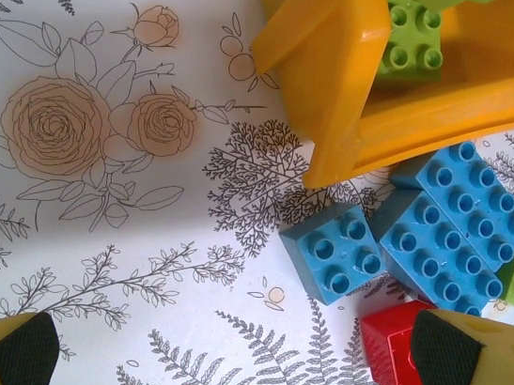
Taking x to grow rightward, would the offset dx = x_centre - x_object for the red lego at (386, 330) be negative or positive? negative
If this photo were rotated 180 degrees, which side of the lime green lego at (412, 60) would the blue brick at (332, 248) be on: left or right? right
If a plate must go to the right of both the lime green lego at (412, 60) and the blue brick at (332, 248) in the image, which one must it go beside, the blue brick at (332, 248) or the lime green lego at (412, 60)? the lime green lego
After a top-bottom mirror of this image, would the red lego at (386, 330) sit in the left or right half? right
